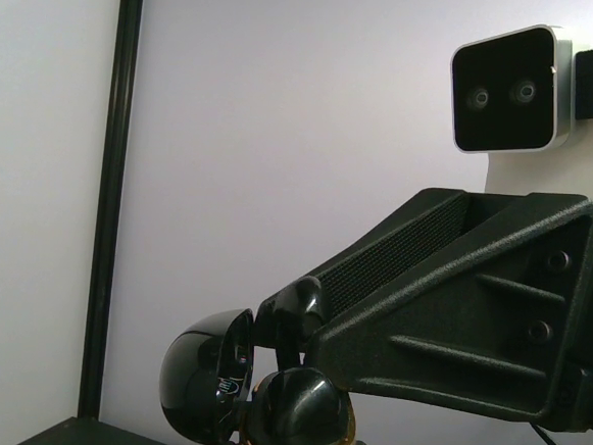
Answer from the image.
Can you tell me whether point (x=341, y=191) or point (x=592, y=382) is closer to the camera? Answer in a sentence.
Point (x=592, y=382) is nearer.

